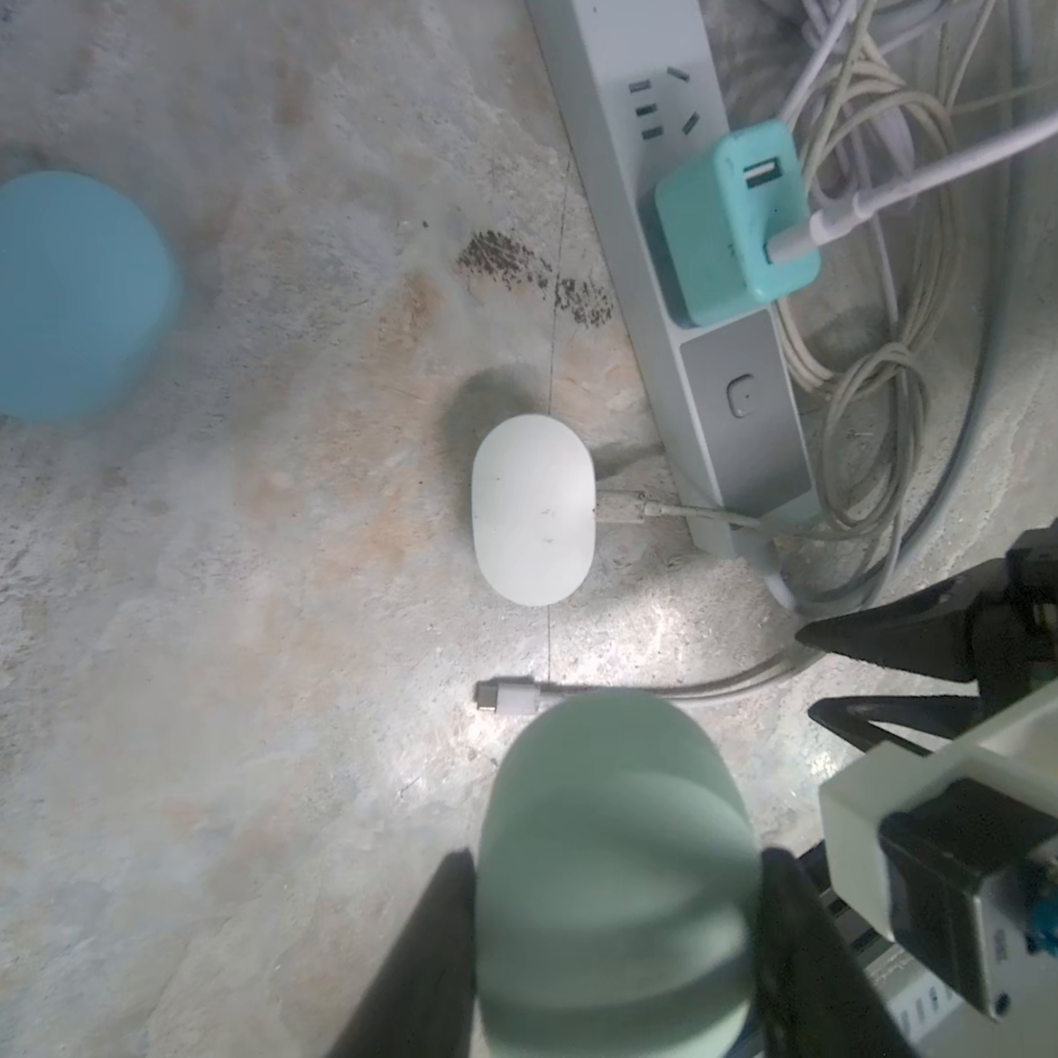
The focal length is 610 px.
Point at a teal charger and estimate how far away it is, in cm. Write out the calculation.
Location: (730, 220)
Edges: (660, 244), (809, 207)
Apparent span = √((809 - 660)² + (244 - 207)²) = 154 px
Actual span ≈ 4.3 cm
Depth = focal length · actual span / apparent span = 610 · 4.3 / 154 = 17.0 cm
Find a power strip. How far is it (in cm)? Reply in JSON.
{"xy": [744, 409], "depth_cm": 21.8}
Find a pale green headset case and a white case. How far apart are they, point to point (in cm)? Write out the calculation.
Pale green headset case: at (617, 798), depth ≈ 8.1 cm
White case: at (532, 509), depth ≈ 19.6 cm
Difference in the image plane ≈ 4.7 cm
Depth difference = 19.6 - 8.1 = 11.5 cm
Straight-line distance = √(difference in the image plane² + depth difference²) = √(4.7² + 11.5²) = 12.4 cm
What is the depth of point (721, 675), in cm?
26.9
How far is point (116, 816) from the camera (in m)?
0.193
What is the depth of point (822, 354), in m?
0.266
